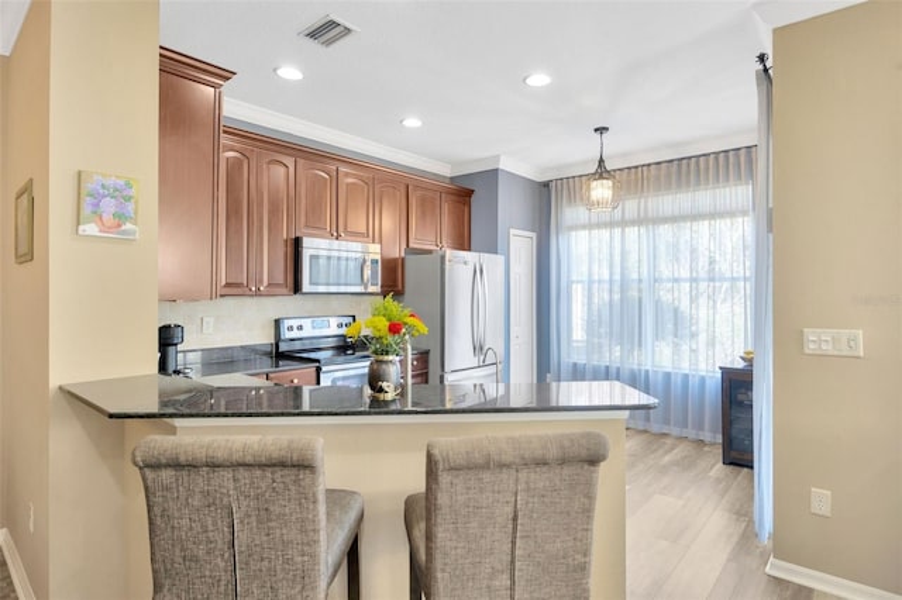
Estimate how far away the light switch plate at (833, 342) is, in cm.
220.3
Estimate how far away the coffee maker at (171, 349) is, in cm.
287.9
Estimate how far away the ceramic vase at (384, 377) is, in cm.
158.5
